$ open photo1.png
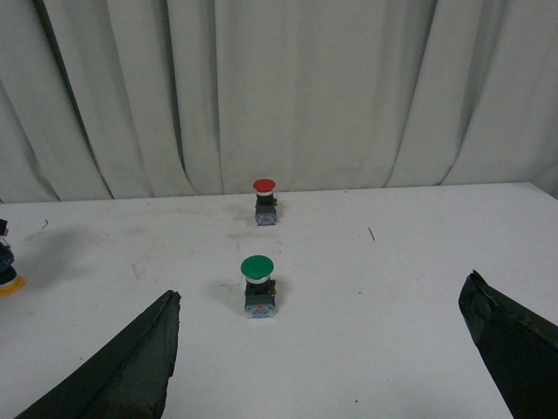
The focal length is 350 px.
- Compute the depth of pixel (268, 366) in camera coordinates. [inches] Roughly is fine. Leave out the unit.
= 15
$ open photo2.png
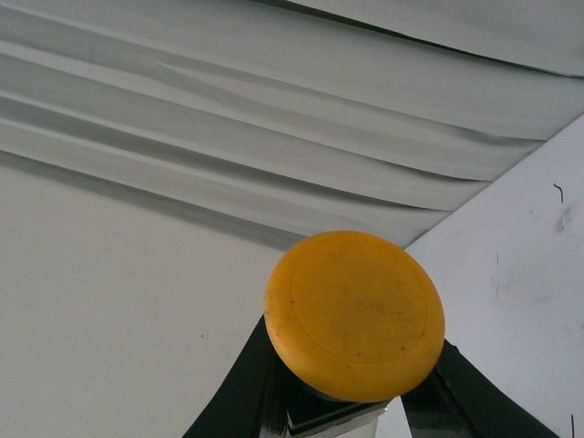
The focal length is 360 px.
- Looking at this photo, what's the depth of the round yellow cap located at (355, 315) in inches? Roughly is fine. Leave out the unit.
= 3
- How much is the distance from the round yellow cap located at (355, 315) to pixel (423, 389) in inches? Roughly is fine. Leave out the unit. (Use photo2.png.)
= 1
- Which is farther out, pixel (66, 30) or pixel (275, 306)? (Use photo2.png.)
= pixel (66, 30)
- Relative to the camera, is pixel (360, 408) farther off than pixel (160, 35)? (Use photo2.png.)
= Nope
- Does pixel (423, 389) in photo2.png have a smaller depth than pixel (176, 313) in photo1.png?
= Yep
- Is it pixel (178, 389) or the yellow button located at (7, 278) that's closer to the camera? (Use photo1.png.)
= pixel (178, 389)
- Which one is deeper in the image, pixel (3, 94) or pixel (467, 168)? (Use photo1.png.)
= pixel (467, 168)
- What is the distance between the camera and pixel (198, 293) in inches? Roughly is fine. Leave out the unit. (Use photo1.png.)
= 19
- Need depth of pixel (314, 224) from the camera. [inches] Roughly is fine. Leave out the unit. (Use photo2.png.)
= 33
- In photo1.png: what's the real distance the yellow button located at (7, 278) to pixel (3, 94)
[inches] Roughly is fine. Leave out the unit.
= 12
